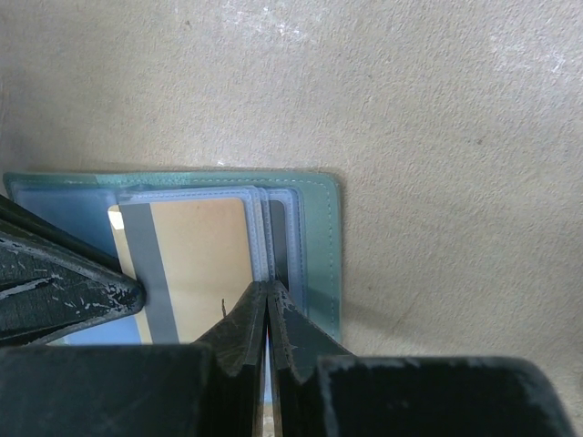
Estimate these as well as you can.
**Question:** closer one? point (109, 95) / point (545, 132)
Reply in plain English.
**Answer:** Point (545, 132) is nearer the lens.

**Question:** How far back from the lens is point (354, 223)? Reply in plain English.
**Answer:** About 14.3 cm.

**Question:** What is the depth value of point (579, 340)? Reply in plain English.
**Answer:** 13.4 cm from the camera.

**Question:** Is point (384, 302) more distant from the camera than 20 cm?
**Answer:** No

